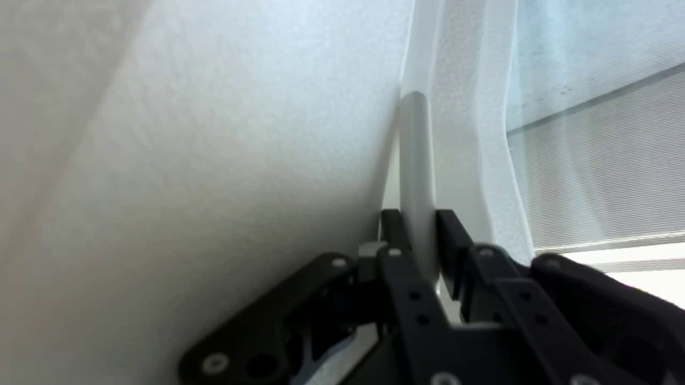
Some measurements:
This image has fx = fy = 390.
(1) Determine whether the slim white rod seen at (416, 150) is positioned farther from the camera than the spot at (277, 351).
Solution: Yes
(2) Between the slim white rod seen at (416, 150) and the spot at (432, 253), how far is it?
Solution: About 2 inches
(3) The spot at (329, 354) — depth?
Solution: About 5 inches
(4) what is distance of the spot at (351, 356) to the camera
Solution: About 5 inches
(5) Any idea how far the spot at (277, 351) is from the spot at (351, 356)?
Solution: About 2 inches
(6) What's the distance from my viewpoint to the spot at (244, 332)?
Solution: About 4 inches
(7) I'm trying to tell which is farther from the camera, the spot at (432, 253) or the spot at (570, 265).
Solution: The spot at (432, 253)
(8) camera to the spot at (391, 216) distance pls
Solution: About 6 inches
